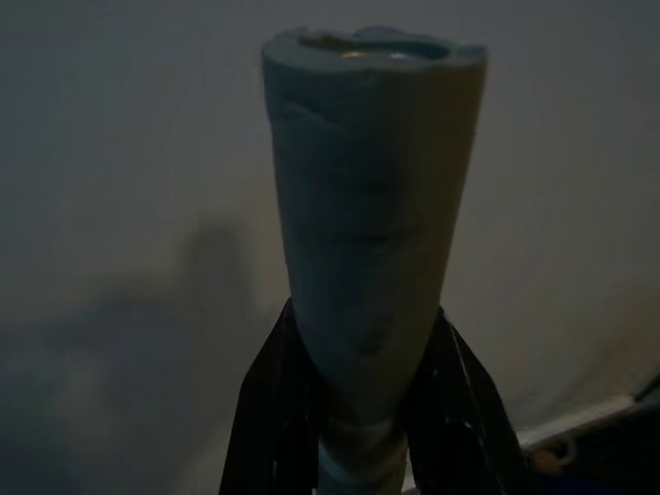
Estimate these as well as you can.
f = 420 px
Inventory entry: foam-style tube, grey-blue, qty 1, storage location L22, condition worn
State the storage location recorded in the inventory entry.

The storage location recorded is L22.

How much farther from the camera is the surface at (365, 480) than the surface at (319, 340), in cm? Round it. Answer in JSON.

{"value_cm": 2}

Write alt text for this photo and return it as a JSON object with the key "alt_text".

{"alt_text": "Dim close-up of a grey-blue cylindrical object with a hollow, uneven end, held between dark gripper fingers against a plain pale surface"}

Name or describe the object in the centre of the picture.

a grey-blue tube with a ragged open end

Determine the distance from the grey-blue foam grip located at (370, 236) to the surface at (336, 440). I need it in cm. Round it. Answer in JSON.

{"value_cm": 5}

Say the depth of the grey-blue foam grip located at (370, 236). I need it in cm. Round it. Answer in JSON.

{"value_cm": 5}

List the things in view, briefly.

grey-blue tube, black gripper fingers, pale surface, shadow, dark area at lower right

